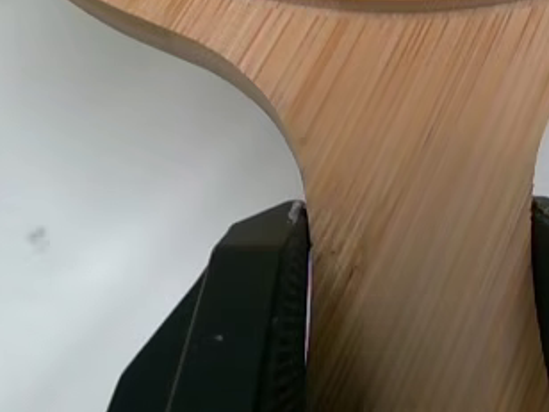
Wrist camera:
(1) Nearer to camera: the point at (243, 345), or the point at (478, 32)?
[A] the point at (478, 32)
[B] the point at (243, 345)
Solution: B
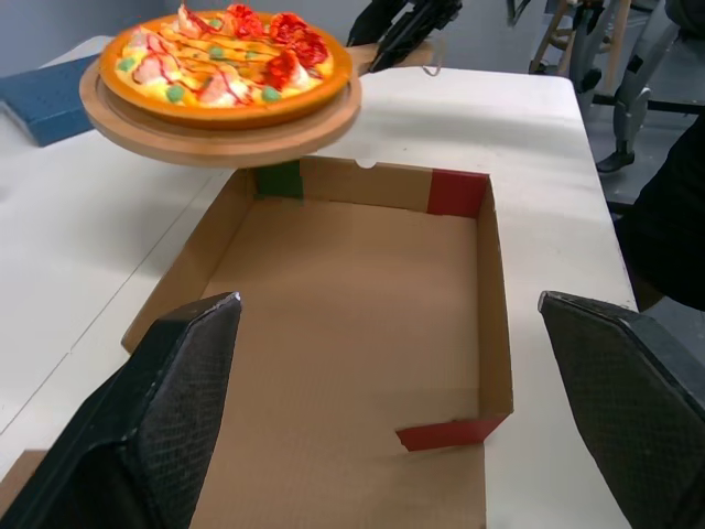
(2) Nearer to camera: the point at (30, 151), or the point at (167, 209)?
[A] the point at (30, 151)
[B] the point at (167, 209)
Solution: B
